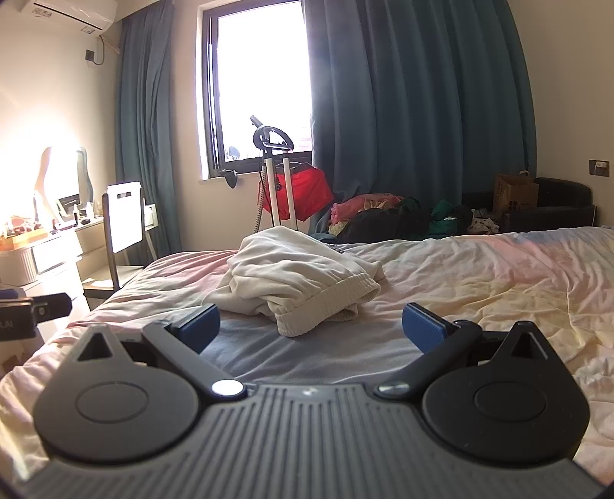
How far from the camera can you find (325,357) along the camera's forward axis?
36.7 cm

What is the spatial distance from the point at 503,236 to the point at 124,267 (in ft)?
6.559

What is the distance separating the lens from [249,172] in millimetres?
1908

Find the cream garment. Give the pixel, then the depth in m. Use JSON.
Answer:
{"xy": [303, 284], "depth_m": 0.424}

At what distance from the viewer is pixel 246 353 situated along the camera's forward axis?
383 millimetres

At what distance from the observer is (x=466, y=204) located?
5.407 ft

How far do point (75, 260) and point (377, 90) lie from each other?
76.53 inches

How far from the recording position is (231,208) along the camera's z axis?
6.254 feet

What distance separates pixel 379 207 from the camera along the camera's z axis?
1.369 m

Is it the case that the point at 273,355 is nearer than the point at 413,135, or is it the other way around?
the point at 273,355

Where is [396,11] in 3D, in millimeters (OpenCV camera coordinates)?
(556, -1511, 1388)

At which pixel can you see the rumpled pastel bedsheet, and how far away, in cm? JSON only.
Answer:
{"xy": [499, 276], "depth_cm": 52.3}

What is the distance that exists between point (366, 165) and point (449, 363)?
1688 mm

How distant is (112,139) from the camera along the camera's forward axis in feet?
5.673

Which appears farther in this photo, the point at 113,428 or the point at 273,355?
the point at 273,355

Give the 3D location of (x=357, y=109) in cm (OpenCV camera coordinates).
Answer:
(26.7, -78.6, 159.0)

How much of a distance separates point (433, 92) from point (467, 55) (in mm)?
427

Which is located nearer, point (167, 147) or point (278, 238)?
point (278, 238)

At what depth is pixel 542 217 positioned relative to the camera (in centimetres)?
99.2
